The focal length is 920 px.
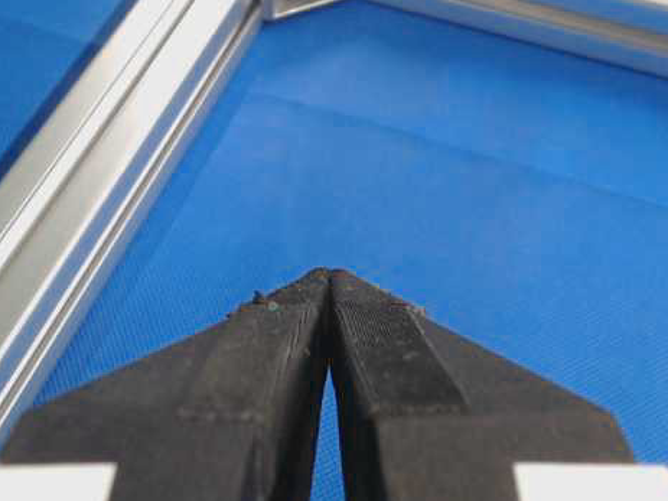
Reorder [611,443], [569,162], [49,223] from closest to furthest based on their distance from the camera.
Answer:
[611,443] < [49,223] < [569,162]

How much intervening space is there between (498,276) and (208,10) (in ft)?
0.388

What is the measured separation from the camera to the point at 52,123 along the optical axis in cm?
24.4

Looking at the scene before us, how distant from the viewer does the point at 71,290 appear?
0.223 m

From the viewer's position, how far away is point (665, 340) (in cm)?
24.2

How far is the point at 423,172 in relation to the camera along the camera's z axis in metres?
0.272

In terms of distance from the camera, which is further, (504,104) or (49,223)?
(504,104)

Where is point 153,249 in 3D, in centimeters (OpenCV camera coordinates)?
(-4.9, 0.0, 24.8)

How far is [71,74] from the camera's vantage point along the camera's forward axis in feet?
0.947

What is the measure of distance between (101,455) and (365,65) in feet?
0.797

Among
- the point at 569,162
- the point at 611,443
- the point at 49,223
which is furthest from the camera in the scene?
the point at 569,162

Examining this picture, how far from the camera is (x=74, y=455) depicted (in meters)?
0.070

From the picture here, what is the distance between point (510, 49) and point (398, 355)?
23.0cm

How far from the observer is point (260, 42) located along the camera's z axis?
0.990 ft

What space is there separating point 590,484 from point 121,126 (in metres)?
0.202

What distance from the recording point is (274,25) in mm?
308

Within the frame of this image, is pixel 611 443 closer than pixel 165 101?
Yes

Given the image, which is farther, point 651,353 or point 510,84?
point 510,84

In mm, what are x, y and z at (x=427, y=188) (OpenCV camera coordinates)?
(27, -18, 268)

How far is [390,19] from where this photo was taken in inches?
12.36

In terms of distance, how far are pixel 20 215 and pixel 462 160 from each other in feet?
0.419

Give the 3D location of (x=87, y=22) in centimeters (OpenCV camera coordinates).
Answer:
(-8.2, -7.6, 30.4)
